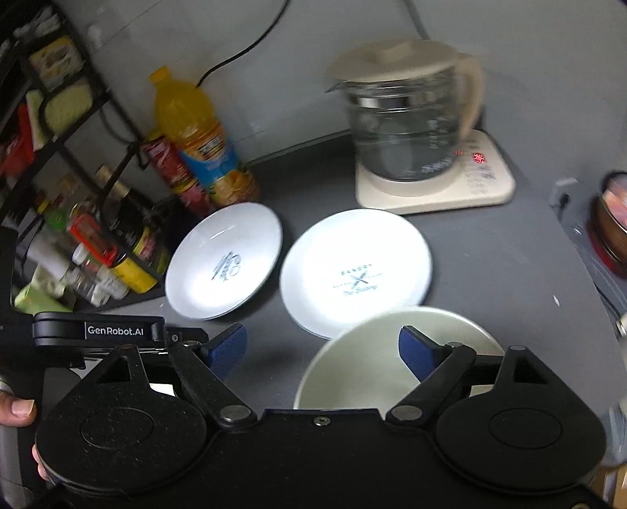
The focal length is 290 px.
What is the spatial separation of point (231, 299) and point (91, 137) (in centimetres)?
41.4

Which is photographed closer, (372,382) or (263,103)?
(372,382)

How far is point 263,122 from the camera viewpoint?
43.4 cm

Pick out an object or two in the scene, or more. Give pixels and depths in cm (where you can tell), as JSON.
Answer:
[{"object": "brown dish", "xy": [611, 231]}, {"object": "blue motif", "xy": [225, 260], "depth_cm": 42.3}, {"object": "orange juice bottle", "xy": [200, 144], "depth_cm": 35.6}, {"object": "cream bowl", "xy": [372, 368], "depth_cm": 22.1}, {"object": "glass kettle", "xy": [403, 129]}]

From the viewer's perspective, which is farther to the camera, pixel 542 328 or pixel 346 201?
pixel 346 201

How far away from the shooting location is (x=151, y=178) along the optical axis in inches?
18.38

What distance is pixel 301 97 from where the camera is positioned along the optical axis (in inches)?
15.97

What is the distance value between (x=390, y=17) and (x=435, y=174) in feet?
0.817

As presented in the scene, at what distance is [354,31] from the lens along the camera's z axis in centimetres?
32.0

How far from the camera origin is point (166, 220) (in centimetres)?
44.9

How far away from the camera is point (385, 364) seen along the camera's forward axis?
0.223 m

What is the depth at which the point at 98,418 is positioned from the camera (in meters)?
0.042

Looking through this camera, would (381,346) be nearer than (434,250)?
Yes

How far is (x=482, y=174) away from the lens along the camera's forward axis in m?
0.340

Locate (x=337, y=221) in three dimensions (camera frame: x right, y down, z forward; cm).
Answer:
(1.7, -4.7, 36.6)

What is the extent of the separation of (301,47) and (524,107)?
0.430 m

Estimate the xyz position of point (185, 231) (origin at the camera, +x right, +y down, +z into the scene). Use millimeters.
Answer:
(-256, -51, 493)

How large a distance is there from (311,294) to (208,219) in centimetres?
23.4
